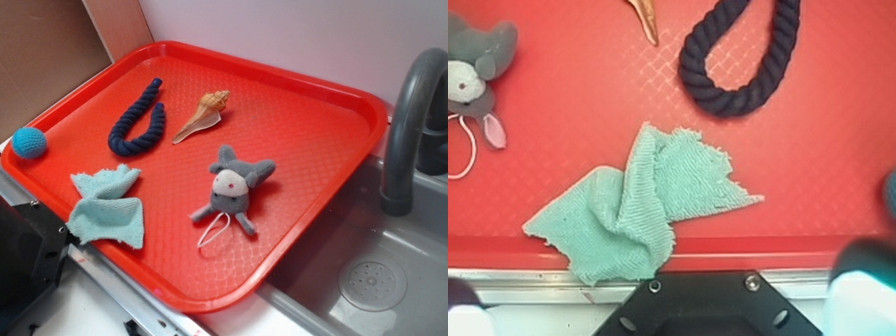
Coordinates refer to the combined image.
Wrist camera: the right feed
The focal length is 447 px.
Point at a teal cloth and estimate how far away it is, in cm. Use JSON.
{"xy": [633, 207], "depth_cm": 26.8}
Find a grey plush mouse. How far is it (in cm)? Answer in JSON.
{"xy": [466, 64], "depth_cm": 27.4}
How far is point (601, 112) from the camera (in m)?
0.29
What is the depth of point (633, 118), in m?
0.29
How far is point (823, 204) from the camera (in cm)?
29.1
